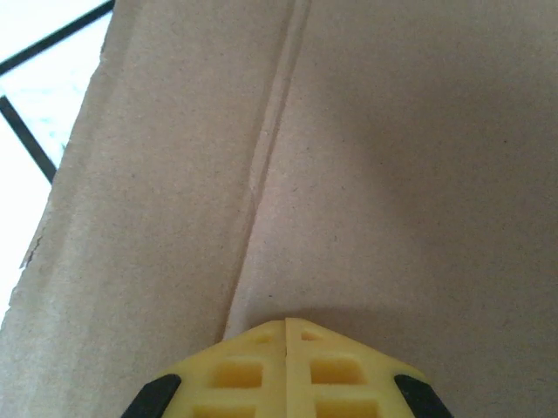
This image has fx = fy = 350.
pixel 349,241 → pixel 507,21 length (mm) = 92
pixel 516,326 → pixel 87,358 length (mm) = 123
pixel 327,367 → pixel 361,105 length (mm) = 76
pixel 411,350 vs pixel 327,367 depth delta (mm) = 27
pixel 507,21 distance to camera (mm) = 113
pixel 361,105 observed depth (mm) = 106
pixel 87,358 camera depth (mm) = 93
